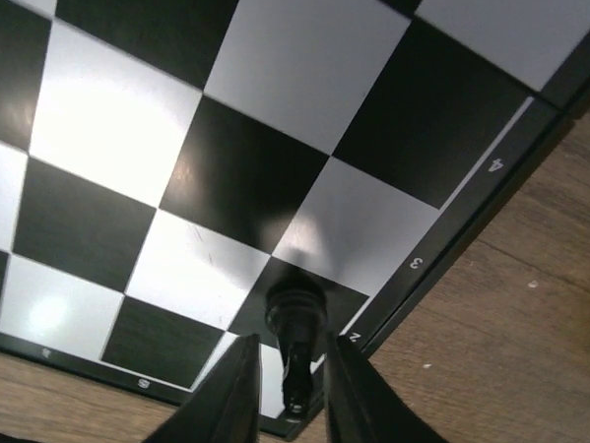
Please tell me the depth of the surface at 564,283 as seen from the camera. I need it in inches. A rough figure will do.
Around 5 in.
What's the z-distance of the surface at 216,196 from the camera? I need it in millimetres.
Around 94 mm.
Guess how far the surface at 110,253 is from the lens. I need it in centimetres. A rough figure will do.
Around 10 cm.
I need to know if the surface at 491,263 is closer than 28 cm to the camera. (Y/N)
Y.
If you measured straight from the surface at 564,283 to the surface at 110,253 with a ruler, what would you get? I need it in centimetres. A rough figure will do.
Around 14 cm.
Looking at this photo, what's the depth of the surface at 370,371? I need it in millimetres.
Around 72 mm.
